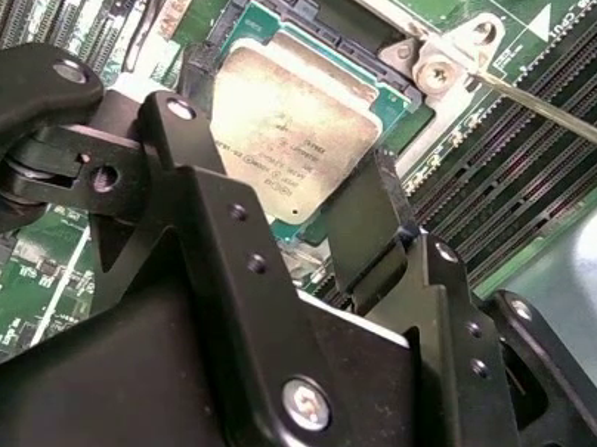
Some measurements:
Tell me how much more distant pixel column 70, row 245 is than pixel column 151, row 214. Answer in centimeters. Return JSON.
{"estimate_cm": 7.7}
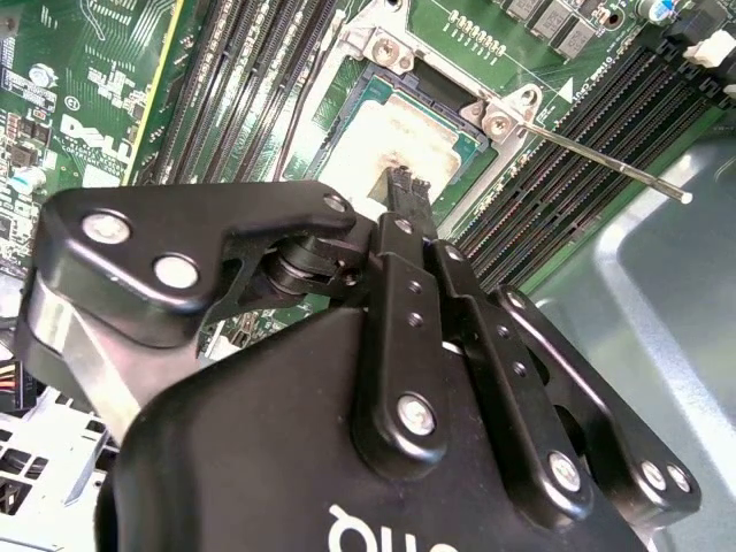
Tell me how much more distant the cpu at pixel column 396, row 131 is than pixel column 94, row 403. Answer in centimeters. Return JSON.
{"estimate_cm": 9.0}
